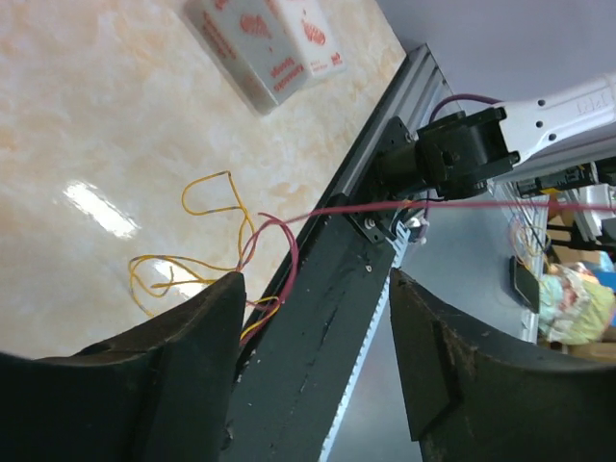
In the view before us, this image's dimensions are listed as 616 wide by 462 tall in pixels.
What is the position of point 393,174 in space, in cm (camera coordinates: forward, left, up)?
(45.2, -9.6, 6.8)

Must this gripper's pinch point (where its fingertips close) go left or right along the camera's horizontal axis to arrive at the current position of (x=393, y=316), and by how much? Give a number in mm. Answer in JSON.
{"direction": "right", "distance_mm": 27}

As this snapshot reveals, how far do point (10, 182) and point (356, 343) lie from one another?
1.068ft

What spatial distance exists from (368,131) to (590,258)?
11.122 feet

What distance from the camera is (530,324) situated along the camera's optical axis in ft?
2.54

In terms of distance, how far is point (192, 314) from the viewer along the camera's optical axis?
97 mm

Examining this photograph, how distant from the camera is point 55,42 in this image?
9.92 inches

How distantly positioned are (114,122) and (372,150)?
0.30 metres

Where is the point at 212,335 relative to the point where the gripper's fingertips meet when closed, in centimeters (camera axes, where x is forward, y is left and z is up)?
(-4.9, 2.8, -0.9)

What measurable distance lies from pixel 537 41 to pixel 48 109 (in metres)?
0.66

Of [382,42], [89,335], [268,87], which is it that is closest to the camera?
[89,335]

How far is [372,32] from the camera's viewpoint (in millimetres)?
539

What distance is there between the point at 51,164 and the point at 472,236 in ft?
1.99

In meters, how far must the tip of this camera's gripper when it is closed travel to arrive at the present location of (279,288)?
0.21

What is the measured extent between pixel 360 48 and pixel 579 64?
0.36 m

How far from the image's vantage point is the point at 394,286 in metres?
0.14

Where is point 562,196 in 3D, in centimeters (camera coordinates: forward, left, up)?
(116.6, -78.2, 10.9)

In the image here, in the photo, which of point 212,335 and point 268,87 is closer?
point 212,335

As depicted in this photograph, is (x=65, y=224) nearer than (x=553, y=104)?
Yes

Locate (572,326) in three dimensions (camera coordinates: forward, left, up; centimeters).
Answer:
(242.1, -168.8, -61.9)

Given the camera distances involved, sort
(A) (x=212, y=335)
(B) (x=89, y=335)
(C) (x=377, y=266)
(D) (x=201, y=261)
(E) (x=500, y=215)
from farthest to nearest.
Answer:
(E) (x=500, y=215), (C) (x=377, y=266), (D) (x=201, y=261), (B) (x=89, y=335), (A) (x=212, y=335)

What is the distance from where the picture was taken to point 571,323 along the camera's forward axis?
242.2 centimetres

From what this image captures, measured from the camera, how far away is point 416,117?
577 mm

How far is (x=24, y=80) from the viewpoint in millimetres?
236

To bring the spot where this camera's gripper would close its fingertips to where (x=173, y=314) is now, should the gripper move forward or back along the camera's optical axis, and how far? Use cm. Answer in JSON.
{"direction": "back", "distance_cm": 5.1}

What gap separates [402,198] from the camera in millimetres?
478

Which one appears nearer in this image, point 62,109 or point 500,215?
point 62,109
